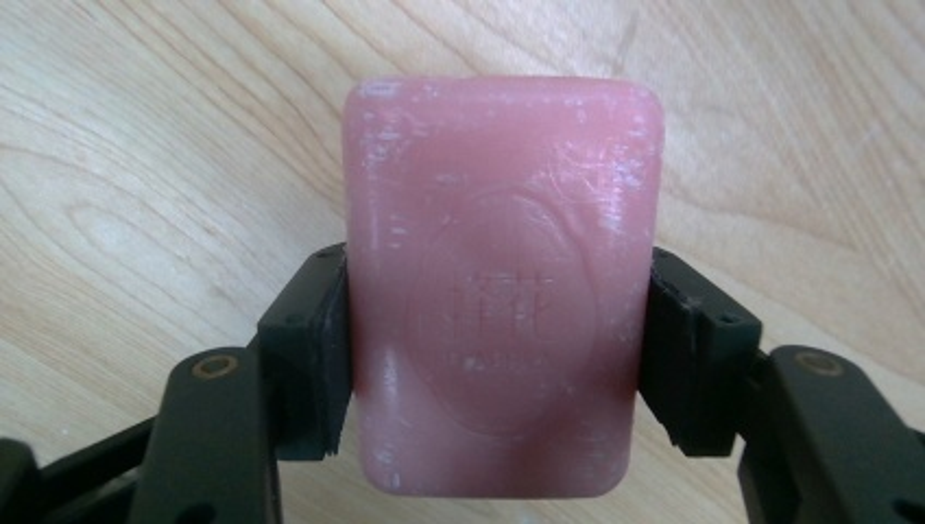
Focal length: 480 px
The pink soap bar measures 5.0 centimeters across.
In real life, the pink soap bar is about 7.1 centimeters long.
The z-distance from the camera to the pink soap bar is 7.7 centimeters.
